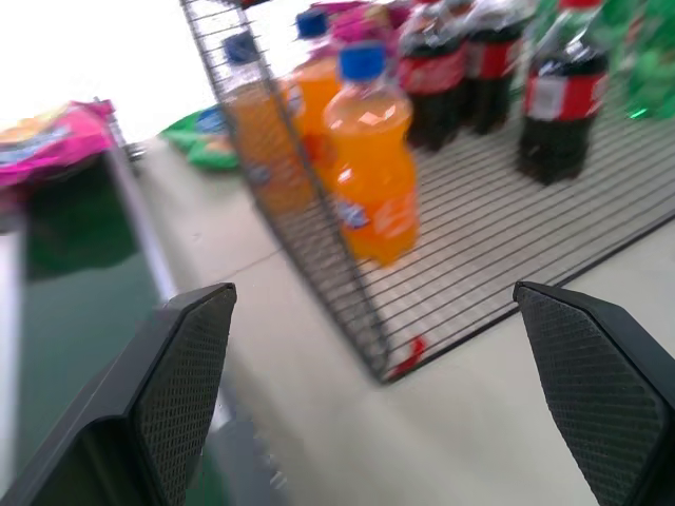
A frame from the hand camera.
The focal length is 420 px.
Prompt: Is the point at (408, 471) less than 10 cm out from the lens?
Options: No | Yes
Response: No

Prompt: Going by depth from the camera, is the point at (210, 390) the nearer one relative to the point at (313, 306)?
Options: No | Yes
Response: Yes

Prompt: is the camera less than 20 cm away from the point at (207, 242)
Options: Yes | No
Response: No

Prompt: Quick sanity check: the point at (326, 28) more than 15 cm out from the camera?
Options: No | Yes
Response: Yes

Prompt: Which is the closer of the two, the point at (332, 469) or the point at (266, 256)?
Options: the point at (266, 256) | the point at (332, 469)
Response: the point at (332, 469)

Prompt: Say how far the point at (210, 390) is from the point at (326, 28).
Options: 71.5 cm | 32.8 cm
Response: 32.8 cm

